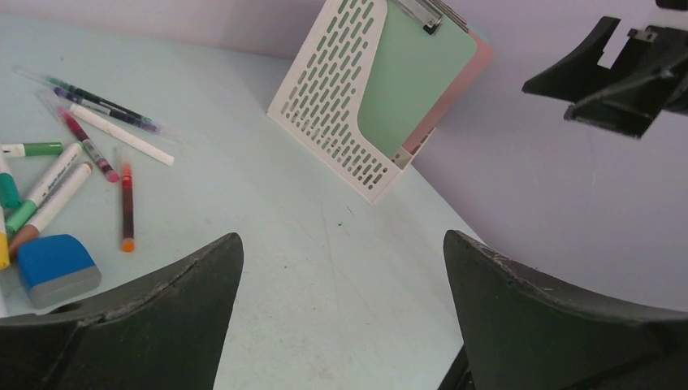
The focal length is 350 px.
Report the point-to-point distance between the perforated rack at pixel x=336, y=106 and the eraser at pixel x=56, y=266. 426 mm or so.
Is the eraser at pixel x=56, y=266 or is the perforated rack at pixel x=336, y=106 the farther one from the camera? Looks like the perforated rack.
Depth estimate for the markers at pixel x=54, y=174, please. It's roughly 334 mm from the lens.
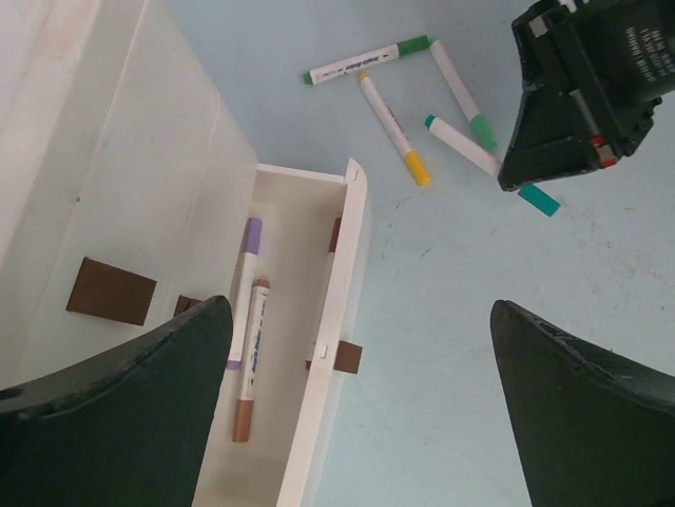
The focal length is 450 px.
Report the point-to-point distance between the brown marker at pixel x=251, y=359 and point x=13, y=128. 239 mm or so.
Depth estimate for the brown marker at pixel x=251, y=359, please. It's roughly 351 mm from the lens.
